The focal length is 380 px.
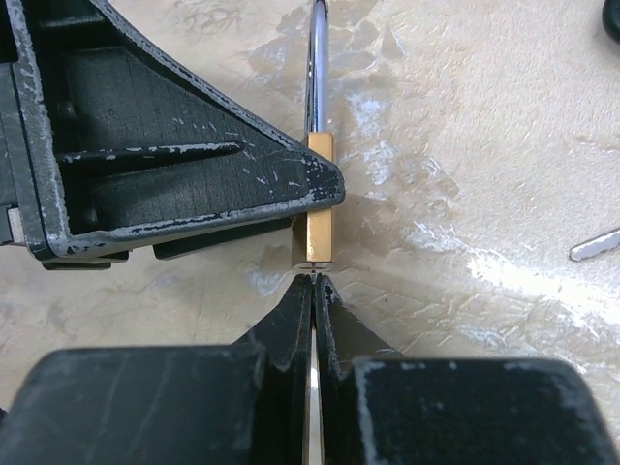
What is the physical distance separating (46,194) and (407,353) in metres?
0.14

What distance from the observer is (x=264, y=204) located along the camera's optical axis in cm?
11.7

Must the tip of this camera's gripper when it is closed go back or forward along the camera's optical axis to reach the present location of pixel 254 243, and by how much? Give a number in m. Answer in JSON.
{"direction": "forward", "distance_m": 0.052}

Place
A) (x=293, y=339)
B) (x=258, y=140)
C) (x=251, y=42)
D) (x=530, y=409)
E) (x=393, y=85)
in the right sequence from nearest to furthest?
(x=530, y=409)
(x=293, y=339)
(x=258, y=140)
(x=393, y=85)
(x=251, y=42)

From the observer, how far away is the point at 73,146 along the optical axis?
0.334 ft

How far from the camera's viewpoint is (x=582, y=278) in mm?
139

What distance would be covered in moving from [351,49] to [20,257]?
281 millimetres

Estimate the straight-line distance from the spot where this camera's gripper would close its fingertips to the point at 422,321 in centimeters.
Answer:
4.9

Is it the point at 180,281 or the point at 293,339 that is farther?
the point at 180,281

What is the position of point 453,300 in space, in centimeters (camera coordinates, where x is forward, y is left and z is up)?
(15.5, -5.5, -2.5)

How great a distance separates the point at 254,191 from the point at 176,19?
230 mm

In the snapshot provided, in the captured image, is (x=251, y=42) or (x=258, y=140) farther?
(x=251, y=42)

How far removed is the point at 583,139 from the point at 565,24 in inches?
2.14

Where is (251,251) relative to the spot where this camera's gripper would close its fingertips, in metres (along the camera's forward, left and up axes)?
(0.051, 0.033, 0.011)

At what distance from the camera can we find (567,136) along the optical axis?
0.15 metres

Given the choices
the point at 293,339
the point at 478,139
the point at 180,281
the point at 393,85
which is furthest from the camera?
the point at 180,281

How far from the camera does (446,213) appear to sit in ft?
0.54

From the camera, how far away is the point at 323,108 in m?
0.13

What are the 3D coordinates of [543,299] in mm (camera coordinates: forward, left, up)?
(142, -85, -23)

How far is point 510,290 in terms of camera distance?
14.7 cm

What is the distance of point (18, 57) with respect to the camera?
0.09 metres

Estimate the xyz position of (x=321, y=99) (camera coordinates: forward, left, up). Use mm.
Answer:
(131, -1, 48)

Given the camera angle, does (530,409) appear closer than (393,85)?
Yes

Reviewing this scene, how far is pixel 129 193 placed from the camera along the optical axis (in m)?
0.11

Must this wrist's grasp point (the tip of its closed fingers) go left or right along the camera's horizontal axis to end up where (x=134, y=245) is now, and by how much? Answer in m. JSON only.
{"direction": "left", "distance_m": 0.050}

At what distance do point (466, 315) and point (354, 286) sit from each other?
49 millimetres
